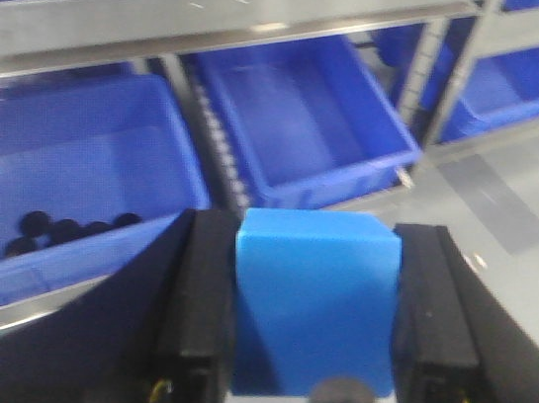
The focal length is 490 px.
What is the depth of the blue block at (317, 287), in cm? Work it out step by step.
Physical size ≈ 4.0 cm
Edge pixels: (315, 385), (319, 210)
Apparent size = √((319 − 315)² + (385 − 210)²) = 175 px
Distance from the camera = focal length × physical size / apparent size = 490 × 4.0 / 175 = 11.2 cm
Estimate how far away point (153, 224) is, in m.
0.806
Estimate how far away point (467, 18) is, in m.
0.985
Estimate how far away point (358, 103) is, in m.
1.118
